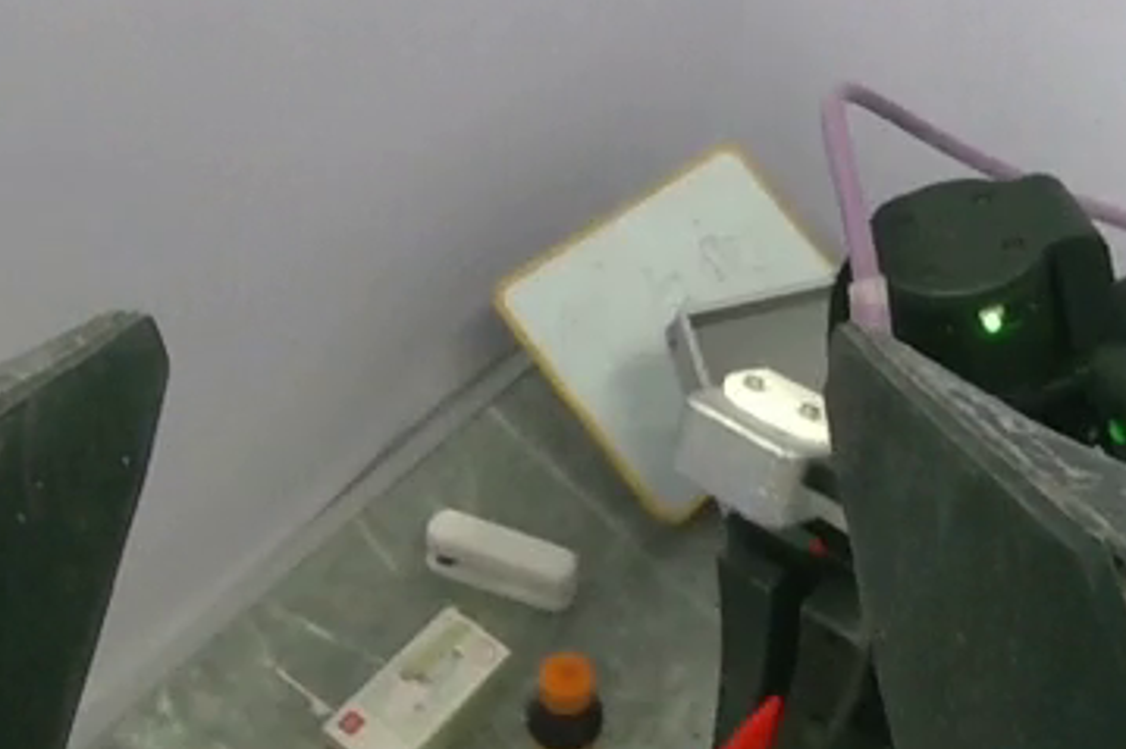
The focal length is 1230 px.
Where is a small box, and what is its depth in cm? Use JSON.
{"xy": [390, 728], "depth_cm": 71.5}
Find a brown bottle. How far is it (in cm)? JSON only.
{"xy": [563, 712], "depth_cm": 66.9}
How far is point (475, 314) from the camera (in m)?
0.99
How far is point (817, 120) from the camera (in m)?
1.14
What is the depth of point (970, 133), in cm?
100.0
